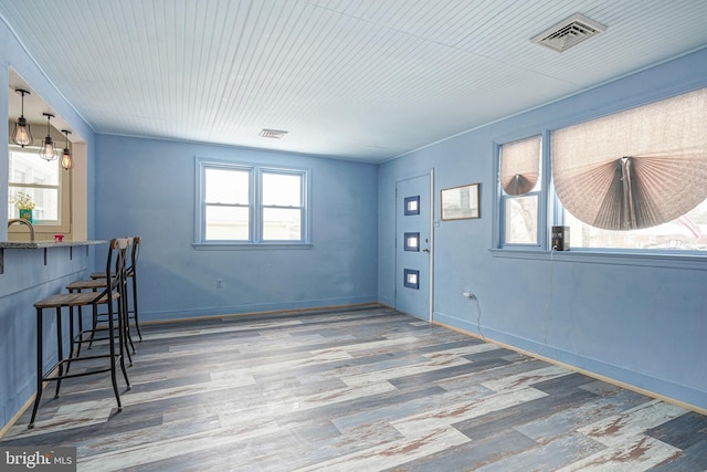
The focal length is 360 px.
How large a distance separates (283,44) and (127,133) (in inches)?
131

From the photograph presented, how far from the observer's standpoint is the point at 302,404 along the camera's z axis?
2646 millimetres

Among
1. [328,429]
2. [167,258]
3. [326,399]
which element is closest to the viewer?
[328,429]

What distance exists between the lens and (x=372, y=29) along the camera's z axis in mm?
2371

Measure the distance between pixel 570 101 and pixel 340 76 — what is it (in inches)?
86.2

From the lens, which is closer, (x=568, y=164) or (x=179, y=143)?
(x=568, y=164)

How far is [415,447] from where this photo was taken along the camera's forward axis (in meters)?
2.11

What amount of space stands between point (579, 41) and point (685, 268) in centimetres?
179

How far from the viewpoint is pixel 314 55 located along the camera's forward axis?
8.93 feet

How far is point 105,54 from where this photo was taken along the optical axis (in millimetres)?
2727

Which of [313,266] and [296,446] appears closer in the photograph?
[296,446]

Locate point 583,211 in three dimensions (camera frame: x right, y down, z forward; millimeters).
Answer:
(2125, -224, 3344)

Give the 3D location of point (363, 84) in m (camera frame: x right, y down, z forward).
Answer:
(0.09, -1.35, 3.22)

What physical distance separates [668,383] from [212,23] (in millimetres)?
4093

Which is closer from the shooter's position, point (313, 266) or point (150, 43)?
point (150, 43)

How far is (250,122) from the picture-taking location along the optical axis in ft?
14.1

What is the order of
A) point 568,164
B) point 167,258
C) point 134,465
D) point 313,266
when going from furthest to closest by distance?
point 313,266, point 167,258, point 568,164, point 134,465

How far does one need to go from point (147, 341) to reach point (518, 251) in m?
4.26

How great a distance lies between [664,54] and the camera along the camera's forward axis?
2672 mm

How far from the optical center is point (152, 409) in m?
2.53

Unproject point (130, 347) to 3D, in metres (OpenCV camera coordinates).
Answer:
(-2.37, 1.19, 3.86)

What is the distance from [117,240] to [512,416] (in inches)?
116

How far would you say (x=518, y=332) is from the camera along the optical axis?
3.89 meters
